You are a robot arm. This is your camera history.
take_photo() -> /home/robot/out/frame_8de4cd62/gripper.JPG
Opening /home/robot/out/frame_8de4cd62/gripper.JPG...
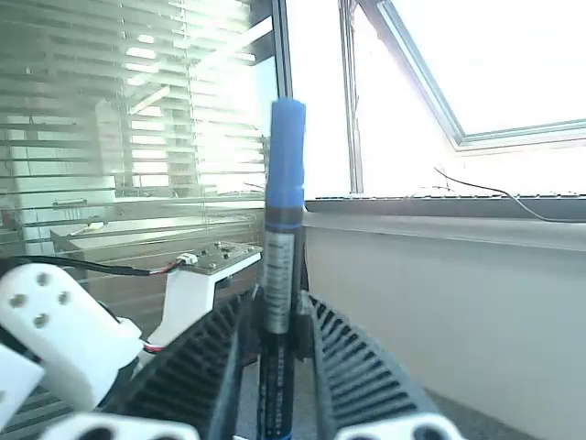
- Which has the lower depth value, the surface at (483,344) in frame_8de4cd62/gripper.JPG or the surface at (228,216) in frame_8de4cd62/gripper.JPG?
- The surface at (483,344) in frame_8de4cd62/gripper.JPG.
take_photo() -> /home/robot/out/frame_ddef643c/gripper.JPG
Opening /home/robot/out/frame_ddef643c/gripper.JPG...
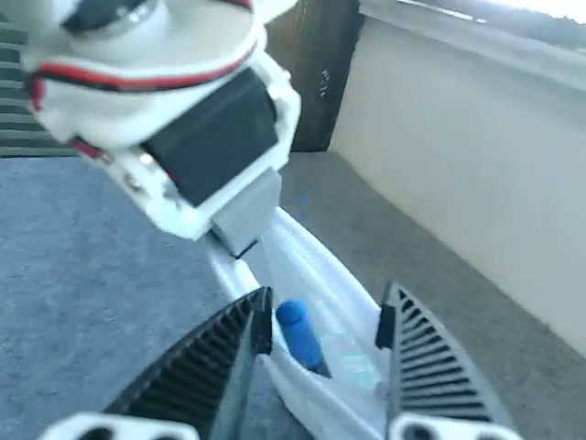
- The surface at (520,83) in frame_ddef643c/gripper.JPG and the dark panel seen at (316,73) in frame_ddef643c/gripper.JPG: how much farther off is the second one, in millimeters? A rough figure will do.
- Around 247 mm.
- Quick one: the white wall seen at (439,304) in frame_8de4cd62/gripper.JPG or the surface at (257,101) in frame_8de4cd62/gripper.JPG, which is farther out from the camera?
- The surface at (257,101) in frame_8de4cd62/gripper.JPG.
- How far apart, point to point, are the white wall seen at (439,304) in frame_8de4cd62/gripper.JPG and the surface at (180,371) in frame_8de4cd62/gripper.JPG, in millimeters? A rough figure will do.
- Around 542 mm.
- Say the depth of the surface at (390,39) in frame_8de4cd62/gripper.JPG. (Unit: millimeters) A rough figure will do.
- Around 879 mm.
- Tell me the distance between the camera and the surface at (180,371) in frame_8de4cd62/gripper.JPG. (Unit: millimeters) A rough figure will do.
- Around 90 mm.
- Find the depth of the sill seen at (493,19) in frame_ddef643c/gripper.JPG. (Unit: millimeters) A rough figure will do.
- Around 427 mm.
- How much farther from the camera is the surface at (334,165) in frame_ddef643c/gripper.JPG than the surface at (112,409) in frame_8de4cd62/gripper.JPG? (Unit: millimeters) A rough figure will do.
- 549 mm.
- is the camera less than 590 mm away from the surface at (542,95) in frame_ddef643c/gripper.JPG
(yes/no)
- Yes.
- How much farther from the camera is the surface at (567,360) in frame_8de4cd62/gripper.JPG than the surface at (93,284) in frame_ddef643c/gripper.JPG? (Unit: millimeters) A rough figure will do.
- 120 mm.
